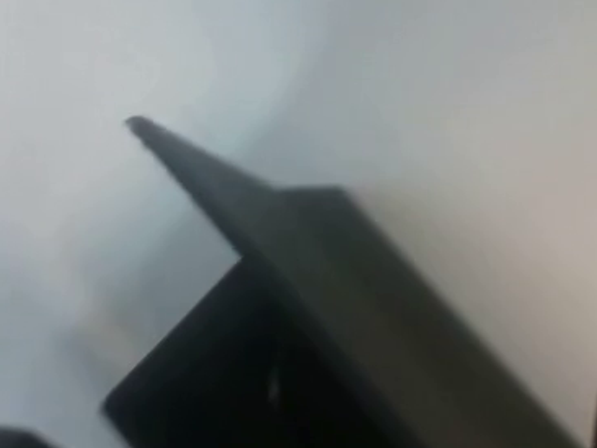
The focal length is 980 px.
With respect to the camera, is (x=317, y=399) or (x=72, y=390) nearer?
(x=317, y=399)

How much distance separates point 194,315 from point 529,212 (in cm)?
7.5

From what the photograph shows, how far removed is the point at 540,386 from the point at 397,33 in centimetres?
8.3

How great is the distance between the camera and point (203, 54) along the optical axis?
24.1 centimetres

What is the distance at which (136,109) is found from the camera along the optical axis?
249 millimetres

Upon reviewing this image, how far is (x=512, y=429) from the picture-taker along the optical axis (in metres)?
0.193

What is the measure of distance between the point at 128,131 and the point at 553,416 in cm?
12.4

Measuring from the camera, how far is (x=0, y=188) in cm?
26.8

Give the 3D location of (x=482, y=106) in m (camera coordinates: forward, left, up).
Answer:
(0.213, -0.039, 0.025)

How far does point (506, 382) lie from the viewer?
207 mm

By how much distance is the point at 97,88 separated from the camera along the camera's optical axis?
0.254 meters

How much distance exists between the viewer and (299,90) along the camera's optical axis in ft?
0.756

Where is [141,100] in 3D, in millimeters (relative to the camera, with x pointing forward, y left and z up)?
(248, 40, 31)

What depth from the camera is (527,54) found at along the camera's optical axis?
208 millimetres

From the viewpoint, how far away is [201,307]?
21.3cm

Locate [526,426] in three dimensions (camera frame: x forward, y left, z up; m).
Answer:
(0.199, -0.046, -0.041)

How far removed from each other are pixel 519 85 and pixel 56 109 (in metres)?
0.121

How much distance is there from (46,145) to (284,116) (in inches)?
2.76

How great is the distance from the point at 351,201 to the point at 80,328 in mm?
84
